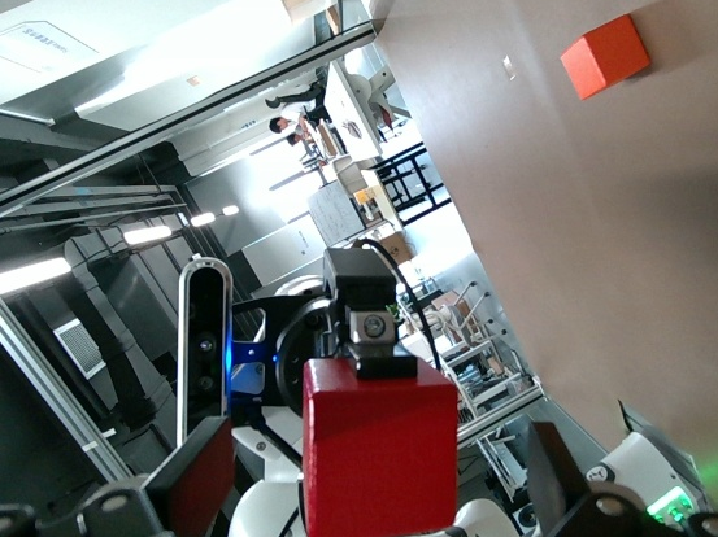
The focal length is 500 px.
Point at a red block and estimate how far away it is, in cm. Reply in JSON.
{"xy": [606, 53], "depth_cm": 42.9}
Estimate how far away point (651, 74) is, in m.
0.443
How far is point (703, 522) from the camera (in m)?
0.099
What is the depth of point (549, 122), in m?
0.658
